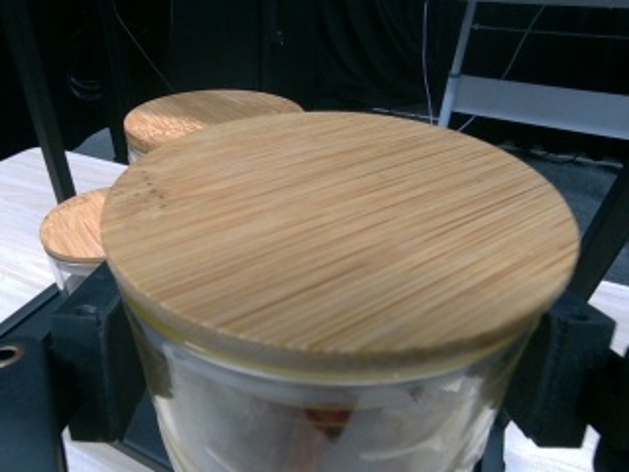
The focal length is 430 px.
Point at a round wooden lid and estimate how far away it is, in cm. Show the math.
Position in the image: (343, 240)
Edge pixels: (105, 241), (576, 241)
Size in the image = 576 - 105 = 471 px
Real size ~ 6.9 cm
Distance = focal length * real size / size in the image = 430 * 6.9 / 471 = 6.3 cm
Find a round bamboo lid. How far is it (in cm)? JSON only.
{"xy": [69, 229], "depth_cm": 21.5}
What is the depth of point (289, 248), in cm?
6.1
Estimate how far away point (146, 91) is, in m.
1.573
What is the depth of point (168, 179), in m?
0.077
